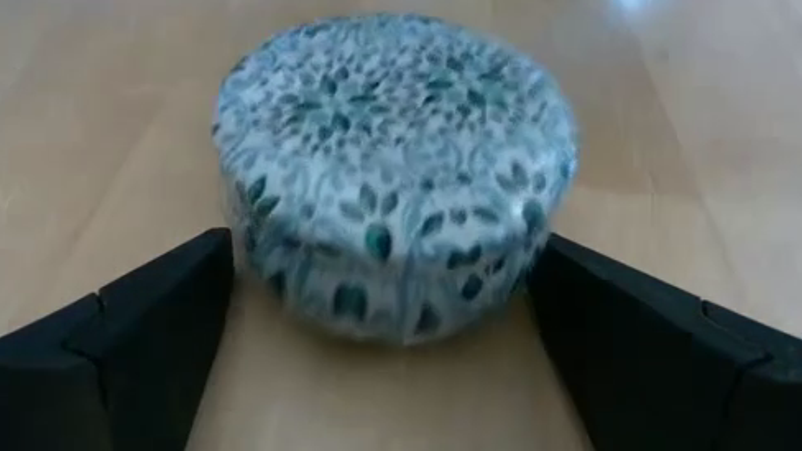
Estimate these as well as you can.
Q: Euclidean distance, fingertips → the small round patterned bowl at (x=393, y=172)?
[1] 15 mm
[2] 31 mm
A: 2
